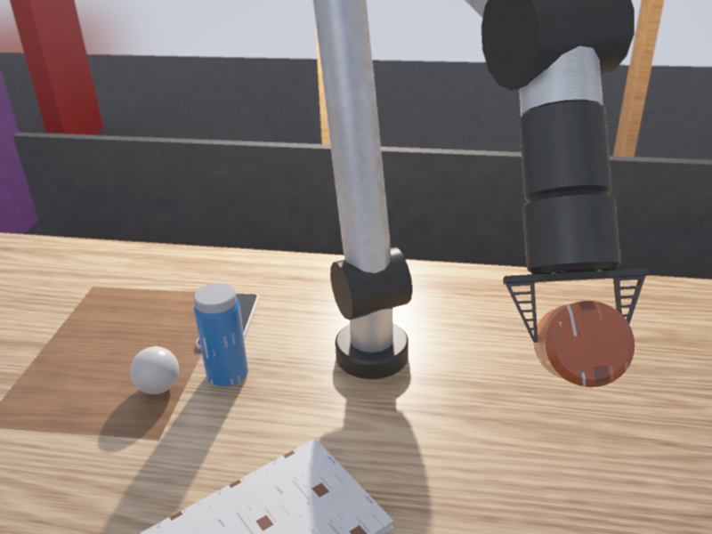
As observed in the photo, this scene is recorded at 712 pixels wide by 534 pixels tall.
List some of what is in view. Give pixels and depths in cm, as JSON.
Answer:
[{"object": "jar", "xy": [585, 343], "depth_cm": 50.7}]

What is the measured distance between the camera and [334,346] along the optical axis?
108.2 cm

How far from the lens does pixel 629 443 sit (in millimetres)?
895

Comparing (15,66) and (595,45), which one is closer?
(595,45)

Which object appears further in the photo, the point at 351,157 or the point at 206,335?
the point at 206,335

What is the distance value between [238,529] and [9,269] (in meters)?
0.788

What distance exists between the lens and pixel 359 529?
0.781m

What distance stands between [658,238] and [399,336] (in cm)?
64.3

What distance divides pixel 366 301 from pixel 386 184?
51.4 cm

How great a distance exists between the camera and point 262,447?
35.73 inches

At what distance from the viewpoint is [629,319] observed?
550mm

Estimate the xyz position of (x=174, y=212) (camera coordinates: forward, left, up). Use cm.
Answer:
(153.4, 39.7, 12.0)

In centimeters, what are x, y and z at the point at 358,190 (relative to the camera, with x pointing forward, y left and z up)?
(90.8, -0.3, 9.9)

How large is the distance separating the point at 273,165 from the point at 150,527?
0.817m

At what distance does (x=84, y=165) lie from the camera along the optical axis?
1510mm

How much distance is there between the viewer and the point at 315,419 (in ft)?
3.109

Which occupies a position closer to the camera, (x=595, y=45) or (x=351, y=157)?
(x=595, y=45)

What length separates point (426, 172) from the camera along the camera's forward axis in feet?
4.533
